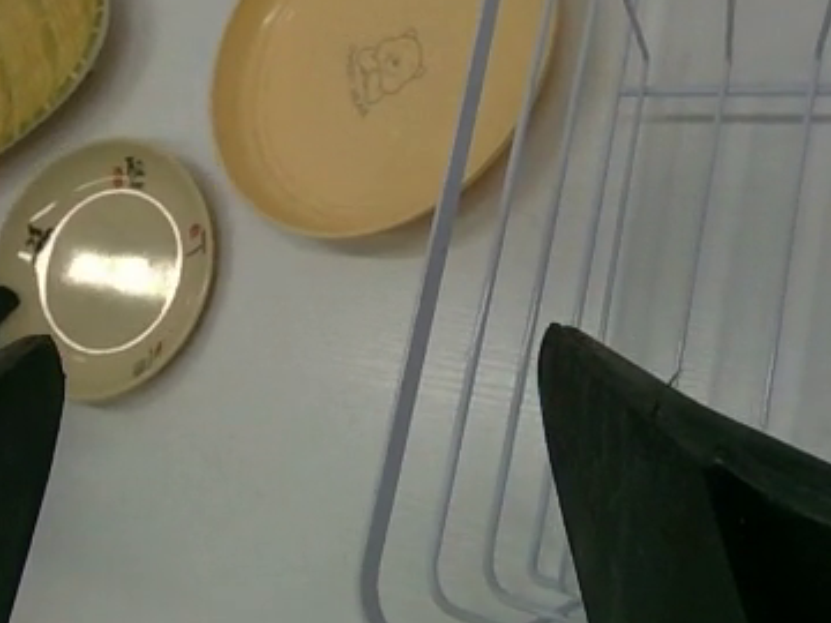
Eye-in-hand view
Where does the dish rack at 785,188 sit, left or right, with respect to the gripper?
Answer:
right
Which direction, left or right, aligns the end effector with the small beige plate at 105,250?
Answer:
left
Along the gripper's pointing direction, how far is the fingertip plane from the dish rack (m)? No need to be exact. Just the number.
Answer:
0.15
